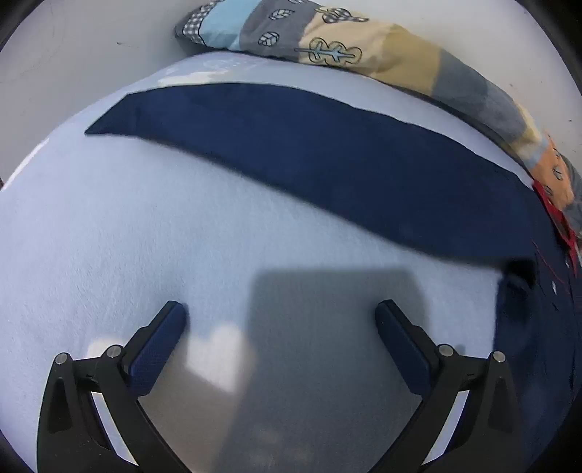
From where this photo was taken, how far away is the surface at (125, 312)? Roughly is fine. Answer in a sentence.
Relative to the camera, the surface at (125, 312) sits at a depth of 4 in.

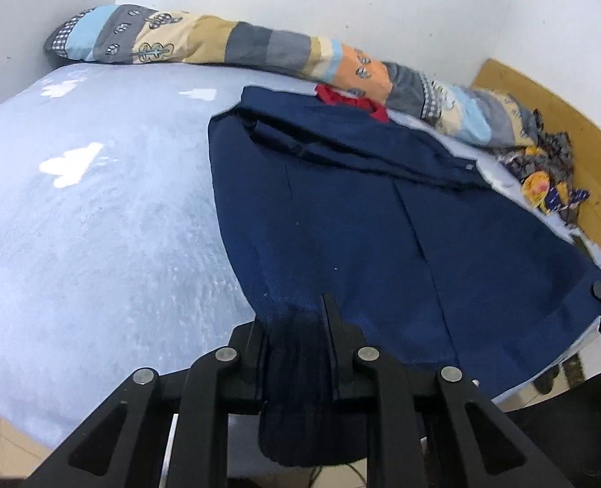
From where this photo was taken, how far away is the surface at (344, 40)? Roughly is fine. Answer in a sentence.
Relative to the camera, the surface at (344, 40) sits at a depth of 38 in.

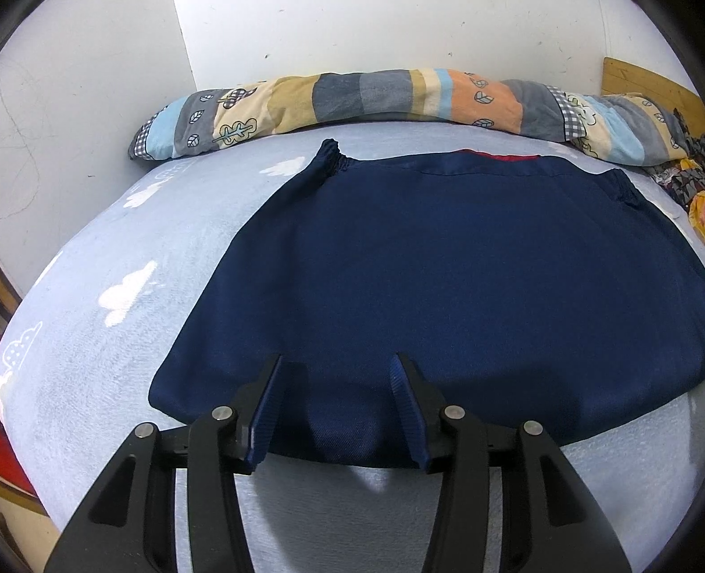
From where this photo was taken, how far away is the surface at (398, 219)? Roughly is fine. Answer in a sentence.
Relative to the camera, the surface at (398, 219) sits at a depth of 8 in.

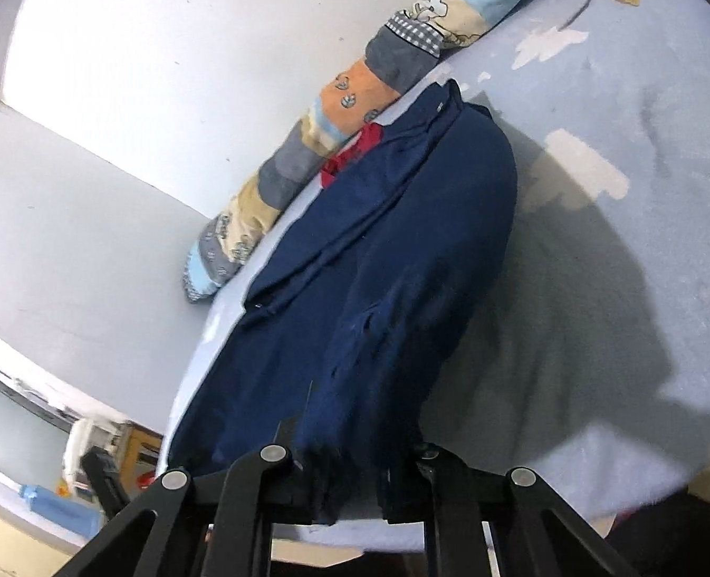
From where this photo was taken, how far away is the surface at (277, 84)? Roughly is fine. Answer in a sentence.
Relative to the camera, the surface at (277, 84) sits at a depth of 42 in.

